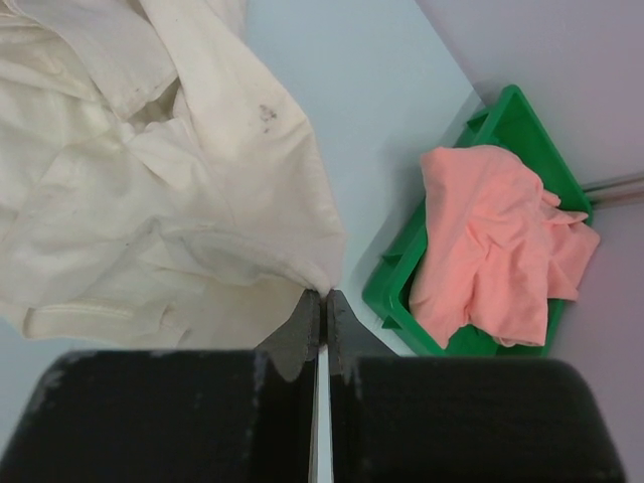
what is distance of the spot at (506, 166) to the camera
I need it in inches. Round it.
18 inches
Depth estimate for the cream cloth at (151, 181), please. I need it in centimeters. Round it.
29 centimeters
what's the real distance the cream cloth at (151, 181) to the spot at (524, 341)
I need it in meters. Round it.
0.42 meters
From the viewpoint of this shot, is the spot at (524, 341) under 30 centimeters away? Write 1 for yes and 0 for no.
0
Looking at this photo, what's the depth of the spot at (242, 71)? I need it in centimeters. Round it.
32 centimeters
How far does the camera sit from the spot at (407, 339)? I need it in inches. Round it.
17 inches
